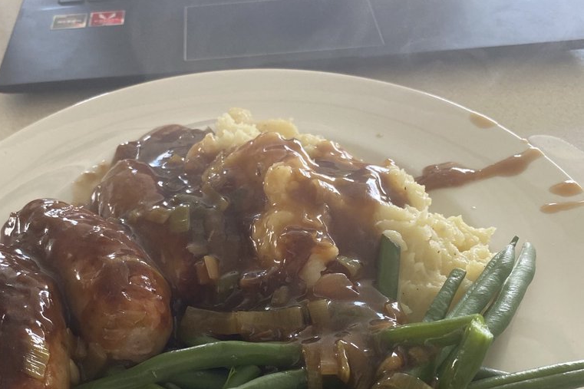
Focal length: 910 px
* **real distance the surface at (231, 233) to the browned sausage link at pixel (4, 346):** 11.3 cm
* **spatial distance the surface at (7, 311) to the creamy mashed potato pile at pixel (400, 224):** 16.3 cm
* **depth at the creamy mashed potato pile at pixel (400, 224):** 37.5 cm
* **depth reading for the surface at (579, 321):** 34.2 cm
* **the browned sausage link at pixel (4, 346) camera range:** 31.6 cm
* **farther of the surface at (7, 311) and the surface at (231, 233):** the surface at (231, 233)
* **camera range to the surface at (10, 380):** 31.2 cm
